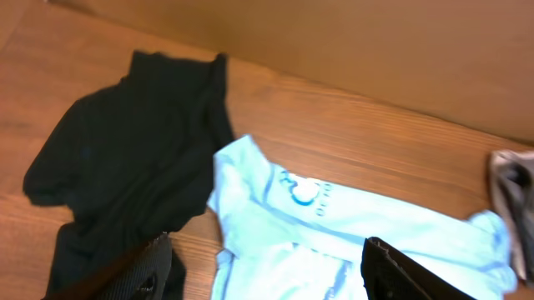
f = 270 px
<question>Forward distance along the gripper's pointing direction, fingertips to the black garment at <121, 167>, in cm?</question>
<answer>33.3 cm.</answer>
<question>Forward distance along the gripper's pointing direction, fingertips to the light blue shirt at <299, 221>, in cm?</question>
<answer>32.4 cm.</answer>
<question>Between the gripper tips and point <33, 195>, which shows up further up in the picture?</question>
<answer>Point <33, 195>.</answer>
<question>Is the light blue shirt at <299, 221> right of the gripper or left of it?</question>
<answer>Right.</answer>
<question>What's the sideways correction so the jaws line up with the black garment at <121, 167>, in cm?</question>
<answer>Left 25.3 cm.</answer>
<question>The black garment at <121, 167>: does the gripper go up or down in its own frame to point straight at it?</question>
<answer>Down.</answer>
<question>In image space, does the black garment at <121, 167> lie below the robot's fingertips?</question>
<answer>No.</answer>
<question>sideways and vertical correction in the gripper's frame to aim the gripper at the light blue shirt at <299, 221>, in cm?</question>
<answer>Right 5.7 cm and down 26.7 cm.</answer>
